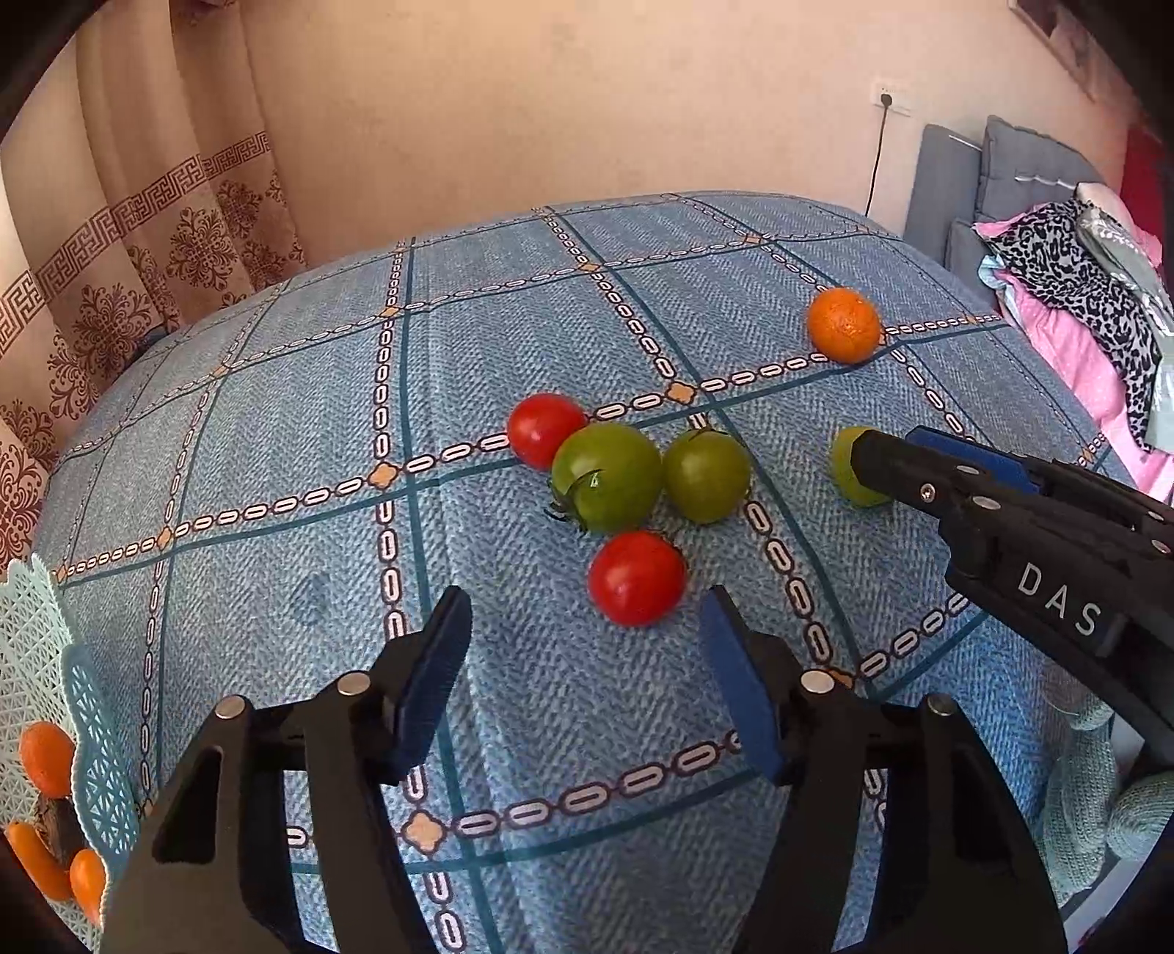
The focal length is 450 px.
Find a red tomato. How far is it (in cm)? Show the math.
Pixel: (637, 574)
Edge pixels: (603, 612), (670, 544)
Span in pixels = √((670 − 603)² + (612 − 544)²) = 95 px
True span ≈ 2.6 cm
Distance = focal length × true span ÷ span in pixels = 450 × 2.6 ÷ 95 = 12.3 cm
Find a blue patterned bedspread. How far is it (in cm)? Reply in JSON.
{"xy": [271, 498], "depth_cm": 16.0}
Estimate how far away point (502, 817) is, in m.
0.094
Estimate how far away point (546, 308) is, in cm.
22.8
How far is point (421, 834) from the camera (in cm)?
9.0
